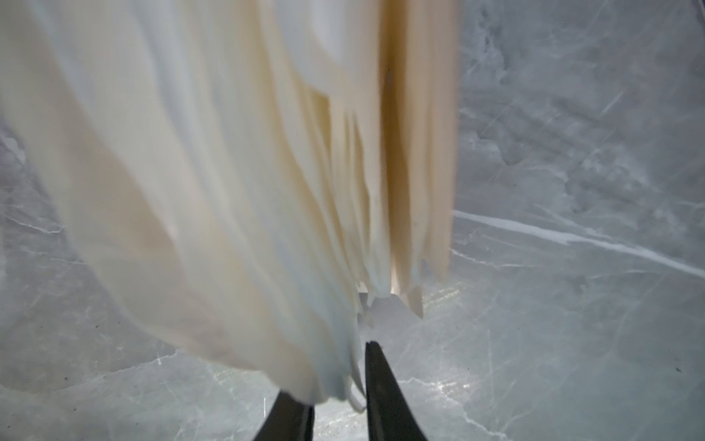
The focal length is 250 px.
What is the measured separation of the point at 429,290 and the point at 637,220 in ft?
0.36

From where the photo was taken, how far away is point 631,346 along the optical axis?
0.13 m

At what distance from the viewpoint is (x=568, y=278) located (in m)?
0.13

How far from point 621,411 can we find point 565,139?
13.6cm

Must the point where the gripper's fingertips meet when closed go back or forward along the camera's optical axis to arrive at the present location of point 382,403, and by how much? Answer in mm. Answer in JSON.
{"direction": "back", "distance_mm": 29}

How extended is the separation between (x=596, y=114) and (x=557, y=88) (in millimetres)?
23

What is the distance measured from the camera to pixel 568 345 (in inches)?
5.13

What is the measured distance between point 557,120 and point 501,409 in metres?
0.15

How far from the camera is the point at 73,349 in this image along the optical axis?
159 mm

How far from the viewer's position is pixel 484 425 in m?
0.14

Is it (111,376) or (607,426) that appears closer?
(607,426)

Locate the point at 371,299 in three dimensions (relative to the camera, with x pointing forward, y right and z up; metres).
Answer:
(0.138, 0.015, -0.045)

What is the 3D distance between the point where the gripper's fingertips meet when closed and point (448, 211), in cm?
8.7

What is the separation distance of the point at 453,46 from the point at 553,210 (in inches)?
3.77

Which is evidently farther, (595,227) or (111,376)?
(111,376)

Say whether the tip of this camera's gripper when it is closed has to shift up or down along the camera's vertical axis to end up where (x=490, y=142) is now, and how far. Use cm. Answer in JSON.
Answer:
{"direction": "up", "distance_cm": 8.5}

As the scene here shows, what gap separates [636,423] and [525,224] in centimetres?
11.1

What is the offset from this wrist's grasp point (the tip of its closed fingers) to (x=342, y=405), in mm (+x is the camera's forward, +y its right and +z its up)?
(49, 0, -54)

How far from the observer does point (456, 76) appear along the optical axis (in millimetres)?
131

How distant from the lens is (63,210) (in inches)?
6.33

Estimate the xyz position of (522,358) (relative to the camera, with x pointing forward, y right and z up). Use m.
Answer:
(0.133, 0.096, -0.073)

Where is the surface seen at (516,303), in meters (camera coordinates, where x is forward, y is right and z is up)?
(0.132, 0.092, -0.045)

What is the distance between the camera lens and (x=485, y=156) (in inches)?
5.17

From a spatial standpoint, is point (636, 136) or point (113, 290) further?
point (113, 290)

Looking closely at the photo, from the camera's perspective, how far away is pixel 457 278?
13.4 cm
